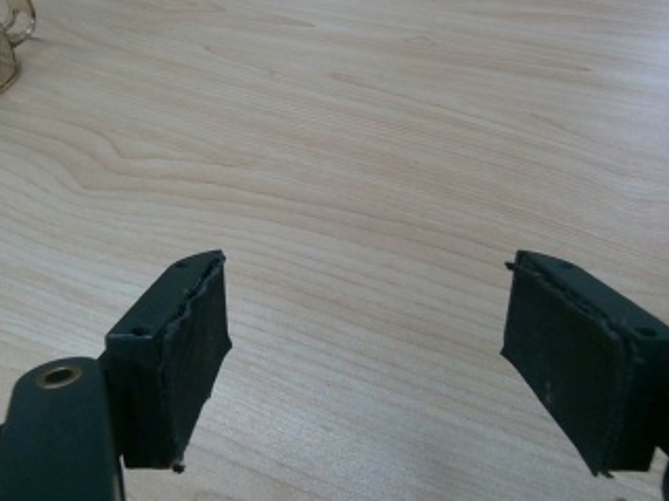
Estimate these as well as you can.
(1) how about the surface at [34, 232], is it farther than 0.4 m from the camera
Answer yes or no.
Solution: no
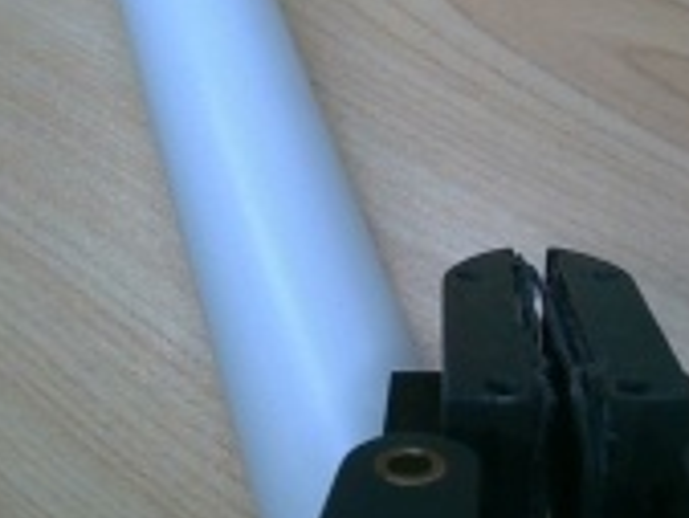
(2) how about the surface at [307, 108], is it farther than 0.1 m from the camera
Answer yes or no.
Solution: yes
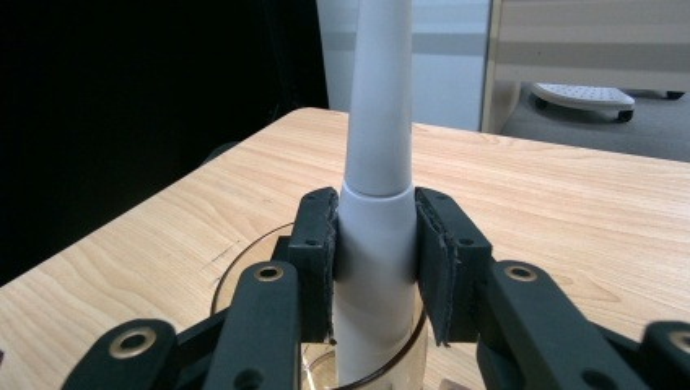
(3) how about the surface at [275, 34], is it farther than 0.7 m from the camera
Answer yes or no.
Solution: yes
